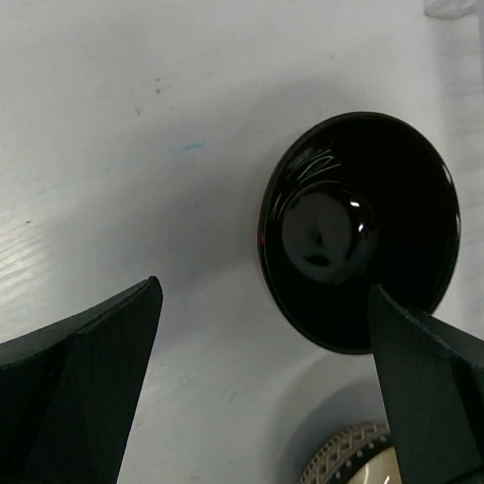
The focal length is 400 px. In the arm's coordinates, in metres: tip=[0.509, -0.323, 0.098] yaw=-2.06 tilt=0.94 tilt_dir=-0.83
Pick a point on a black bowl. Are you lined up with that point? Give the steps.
Black bowl: at (359, 212)
Where the gripper would land if lowered straight down: (213, 274)
Gap right in the picture ≈ 0.082 m
Gap up in the picture ≈ 0.036 m
Picture right, in the arm's axes = (cos(yaw), sin(yaw)) = (cos(-2.06), sin(-2.06)) = (-0.470, -0.883)
Picture up, in the arm's axes = (-sin(yaw), cos(yaw)) = (0.883, -0.470)
Move = gap right × picture right + gap up × picture up = 0.082 × (-0.470, -0.883) + 0.036 × (0.883, -0.470) = (-0.007, -0.089) m
Target = tip + move = (0.509, -0.323) + (-0.007, -0.089) = (0.502, -0.412) m
Length of the move = √((-0.007)² + (-0.089)²) = 0.089 m
Lined up (within 0.02 m)? 0.089 ≥ 0.02, so no
